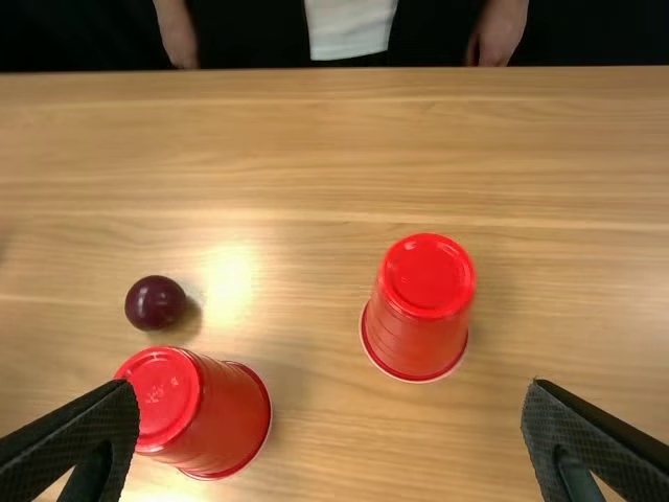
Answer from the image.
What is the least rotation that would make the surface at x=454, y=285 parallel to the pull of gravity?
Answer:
86°
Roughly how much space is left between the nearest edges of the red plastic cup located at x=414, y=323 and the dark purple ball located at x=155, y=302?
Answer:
16 cm
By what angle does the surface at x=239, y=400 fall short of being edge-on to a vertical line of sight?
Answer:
7°
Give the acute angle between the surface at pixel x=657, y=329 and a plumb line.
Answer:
90°
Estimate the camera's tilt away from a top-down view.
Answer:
29°
